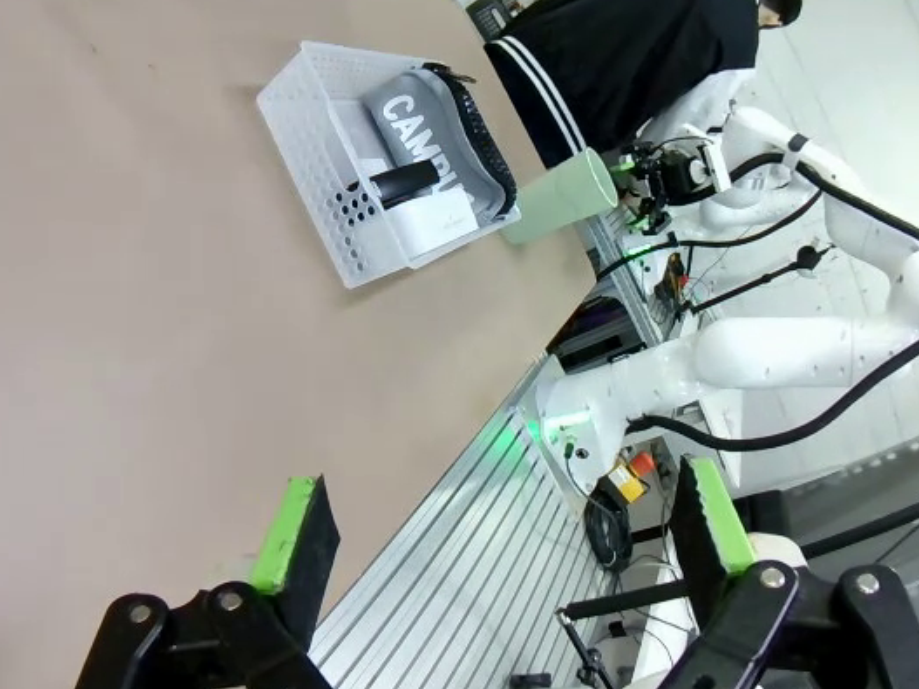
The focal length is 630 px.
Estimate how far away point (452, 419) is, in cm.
60.2
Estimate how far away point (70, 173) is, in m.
0.348
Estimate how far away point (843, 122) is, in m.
2.470
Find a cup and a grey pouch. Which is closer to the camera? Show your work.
Cup: pixel (578, 189), depth ≈ 79.2 cm
Grey pouch: pixel (426, 114), depth ≈ 68.5 cm
Comparison: 68.5 < 79.2
Closer: grey pouch
